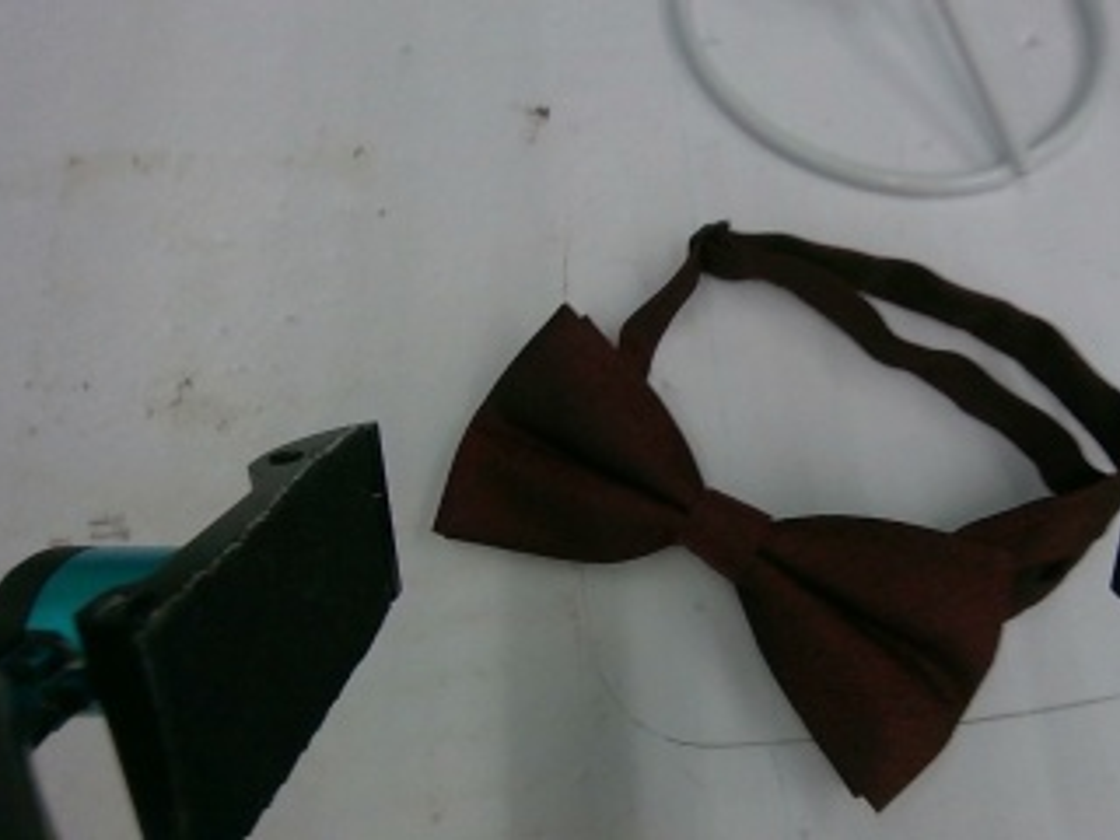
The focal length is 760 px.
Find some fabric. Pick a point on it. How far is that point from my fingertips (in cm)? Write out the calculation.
Where the fingertips would meet: pixel (731, 463), depth ≈ 11.2 cm
Fabric: pixel (880, 600), depth ≈ 15.5 cm
Forward = object depth − fingertip depth = 15.5 − 11.2 = 4.3 cm
Right of the fingertips ≈ 3.4 cm
Down from the fingertips ≈ 3.0 cm
Straight-line distance = √(forward² + right² + down²) = √(4.3² + 3.4² + 3.0²) = 6.2 cm
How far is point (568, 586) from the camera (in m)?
0.167
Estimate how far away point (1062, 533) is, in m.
0.166
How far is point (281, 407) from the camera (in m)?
0.175
